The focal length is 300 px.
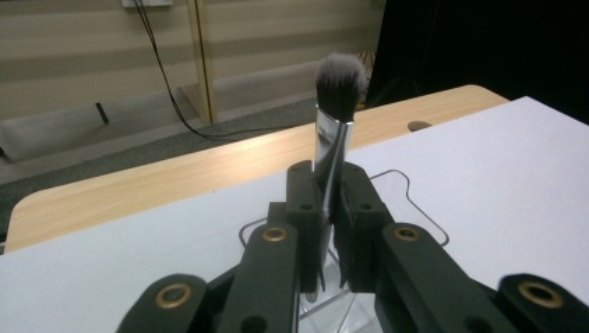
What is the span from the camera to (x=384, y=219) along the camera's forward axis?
7.7 cm

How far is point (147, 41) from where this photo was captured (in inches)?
46.22

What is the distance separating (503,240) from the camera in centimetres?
31.0

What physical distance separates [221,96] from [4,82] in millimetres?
973

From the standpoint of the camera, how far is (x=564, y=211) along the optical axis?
1.144ft

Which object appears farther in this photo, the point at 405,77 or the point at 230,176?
the point at 405,77

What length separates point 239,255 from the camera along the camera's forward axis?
0.901 ft

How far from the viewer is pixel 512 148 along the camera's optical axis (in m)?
0.436

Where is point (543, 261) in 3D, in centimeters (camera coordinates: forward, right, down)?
(29.4, 24.5, 9.3)

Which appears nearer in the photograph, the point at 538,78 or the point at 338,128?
the point at 338,128

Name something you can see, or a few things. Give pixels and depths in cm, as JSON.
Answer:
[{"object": "makeup brush", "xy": [334, 131], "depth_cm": 8.2}]

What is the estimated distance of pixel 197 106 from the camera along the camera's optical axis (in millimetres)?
1592

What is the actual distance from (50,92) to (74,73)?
11.2 cm

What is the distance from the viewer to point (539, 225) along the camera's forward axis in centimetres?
32.9

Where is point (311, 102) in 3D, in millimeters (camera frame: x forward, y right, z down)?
(1871, 107, -396)

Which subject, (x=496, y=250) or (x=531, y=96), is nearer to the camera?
(x=496, y=250)

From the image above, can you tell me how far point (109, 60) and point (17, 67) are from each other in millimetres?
273

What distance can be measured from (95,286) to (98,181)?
157mm
